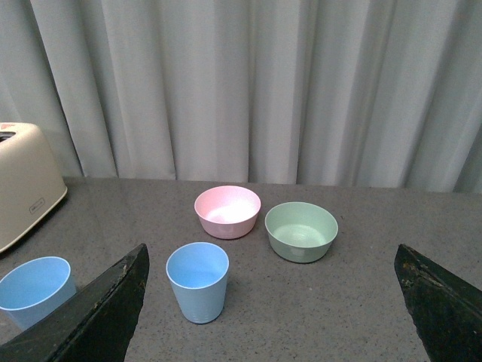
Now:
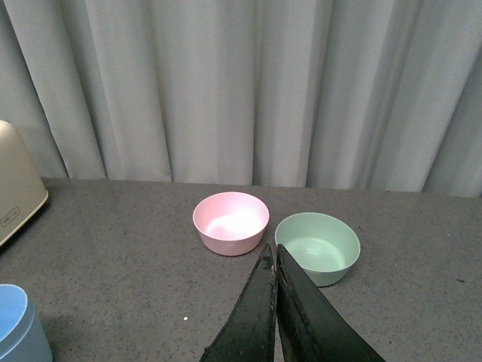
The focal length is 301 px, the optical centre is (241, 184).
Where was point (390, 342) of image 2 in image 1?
[360, 305]
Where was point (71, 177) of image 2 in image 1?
[86, 176]
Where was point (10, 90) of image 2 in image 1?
[37, 98]
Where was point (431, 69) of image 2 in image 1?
[402, 78]
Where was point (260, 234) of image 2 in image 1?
[253, 219]
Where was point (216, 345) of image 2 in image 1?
on the gripper
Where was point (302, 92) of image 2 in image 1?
[290, 98]
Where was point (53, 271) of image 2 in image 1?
[74, 251]
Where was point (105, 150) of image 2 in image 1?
[116, 151]
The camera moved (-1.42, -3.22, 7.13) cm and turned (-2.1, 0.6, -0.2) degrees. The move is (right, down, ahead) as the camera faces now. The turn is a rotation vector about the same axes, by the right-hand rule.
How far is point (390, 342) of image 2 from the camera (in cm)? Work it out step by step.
Same point in image 1: (360, 305)
Lens distortion: small
Corrected for the turn = (360, 305) rotated by (2.1, -0.6, 0.2) degrees = (354, 292)
Disparity in y = 292 − 342 = -50 px
Pixels from centre = 292 − 184 = 108 px
Depth = (focal length × move down − pixels from centre × move ahead) / disparity = (301 × (-3.22) − 108 × 7.13) / (-50) = (-969.22 − 770.04) / (-50) = -1739.26 / (-50) = 34.8 cm
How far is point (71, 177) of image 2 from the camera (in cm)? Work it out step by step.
Same point in image 1: (86, 176)
Lens distortion: small
Corrected for the turn = (86, 176) rotated by (2.1, -0.6, 0.2) degrees = (82, 164)
Disparity in y = 164 − 177 = -13 px
Pixels from centre = 164 − 184 = -20 px
Depth = (focal length × move down − pixels from centre × move ahead) / disparity = (301 × (-3.22) − (-20) × 7.13) / (-13) = (-969.22 − (-142.6)) / (-13) = -826.62 / (-13) = 63.6 cm
